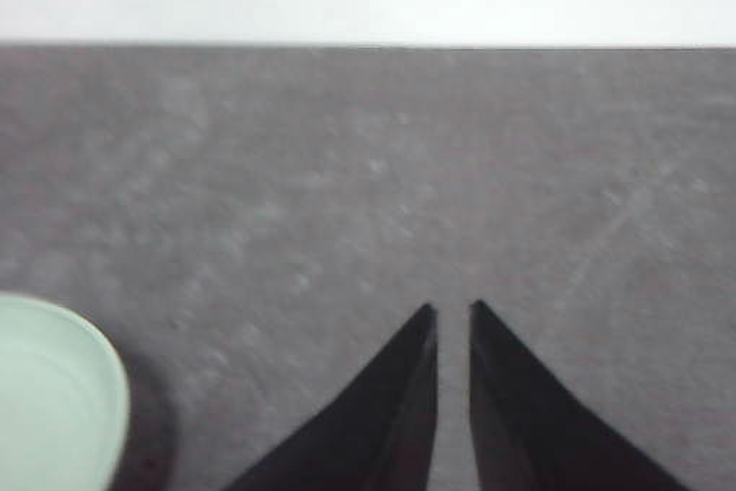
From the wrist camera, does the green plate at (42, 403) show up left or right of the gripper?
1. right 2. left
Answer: 2
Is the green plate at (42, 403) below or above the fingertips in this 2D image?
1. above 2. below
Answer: 2
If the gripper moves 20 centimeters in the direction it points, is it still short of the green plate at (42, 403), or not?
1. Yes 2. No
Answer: 2
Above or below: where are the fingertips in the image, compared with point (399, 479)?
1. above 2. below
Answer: 1
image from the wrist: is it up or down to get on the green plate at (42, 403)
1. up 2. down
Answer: 2
